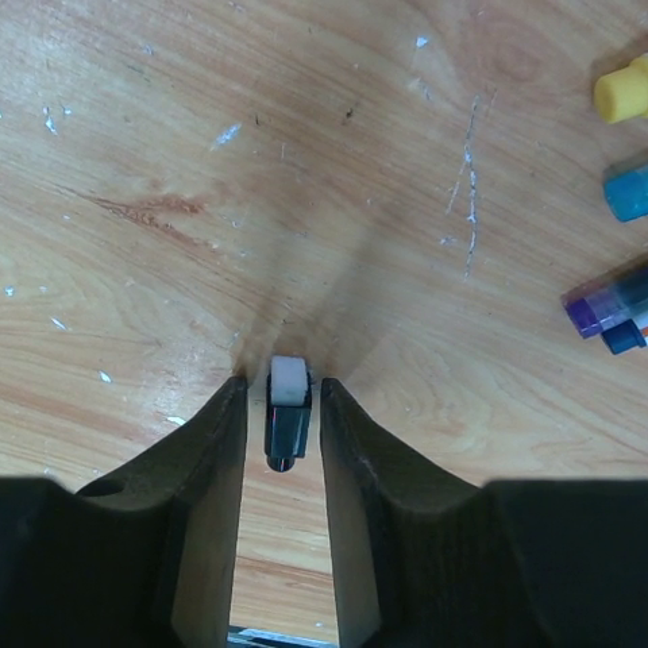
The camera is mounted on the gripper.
**In the photo, compared with the yellow cap at column 629, row 93, is the blue cap at column 623, row 336 down or up?**
down

**Does the yellow cap at column 629, row 93 have to shift right to be in line with the gripper, which stays put?**
no

**Would you say the blue cap at column 623, row 336 is to the left of my fingertips?**
no

